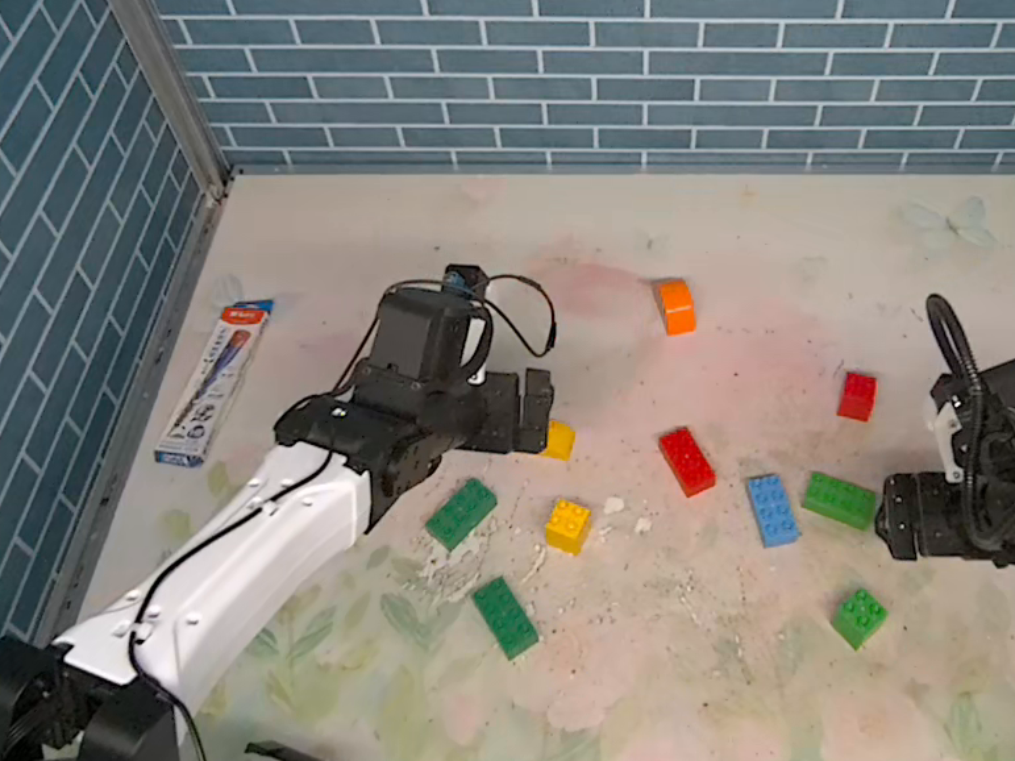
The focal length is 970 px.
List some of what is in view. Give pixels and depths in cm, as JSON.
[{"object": "pen package box", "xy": [228, 348], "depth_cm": 104.6}, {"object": "green long lego", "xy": [498, 603], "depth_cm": 87.2}, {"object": "red long lego brick", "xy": [693, 470], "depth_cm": 96.2}, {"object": "orange half-round lego", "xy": [673, 295], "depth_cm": 110.2}]
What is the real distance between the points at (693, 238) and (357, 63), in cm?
44.9
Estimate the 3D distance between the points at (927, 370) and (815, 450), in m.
0.172
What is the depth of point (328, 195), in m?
1.230
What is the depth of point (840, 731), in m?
0.813
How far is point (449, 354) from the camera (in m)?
0.679
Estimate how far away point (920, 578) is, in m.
0.906
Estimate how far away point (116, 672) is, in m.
0.433
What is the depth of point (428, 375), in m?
0.673
